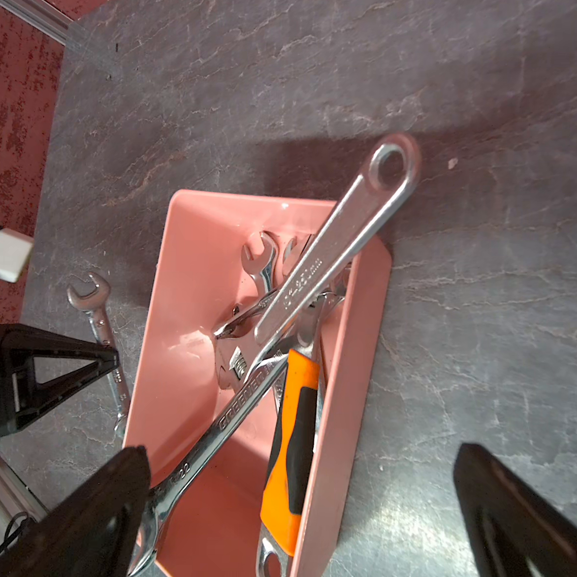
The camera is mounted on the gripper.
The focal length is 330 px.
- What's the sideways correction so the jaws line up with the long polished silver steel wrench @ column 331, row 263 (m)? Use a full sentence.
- Centering the tool tip on the long polished silver steel wrench @ column 331, row 263 calls for a sideways translation of 0.017 metres to the right.
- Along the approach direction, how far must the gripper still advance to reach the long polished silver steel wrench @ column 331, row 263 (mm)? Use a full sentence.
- The axial distance from the jaws to the long polished silver steel wrench @ column 331, row 263 is 99 millimetres.
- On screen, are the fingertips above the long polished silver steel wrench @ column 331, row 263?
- No.
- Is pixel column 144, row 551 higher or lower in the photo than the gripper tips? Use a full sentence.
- Pixel column 144, row 551 is lower in the photo.
